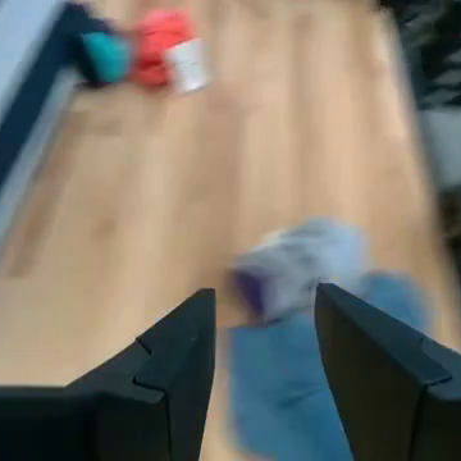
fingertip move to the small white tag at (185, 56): Left by 62 millimetres, up by 84 millimetres, forward by 404 millimetres.
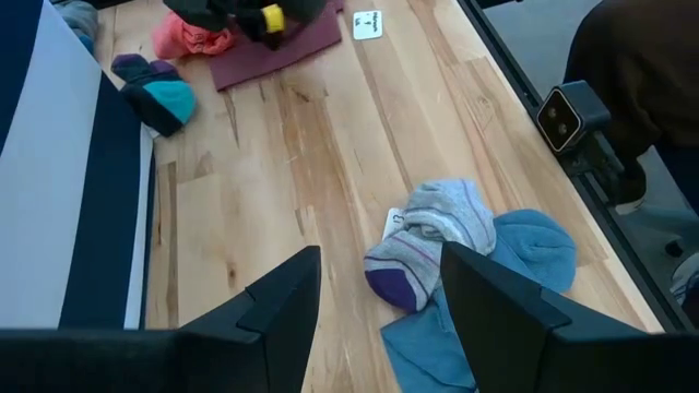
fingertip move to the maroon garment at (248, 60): Left by 139 millimetres, up by 69 millimetres, forward by 368 millimetres.
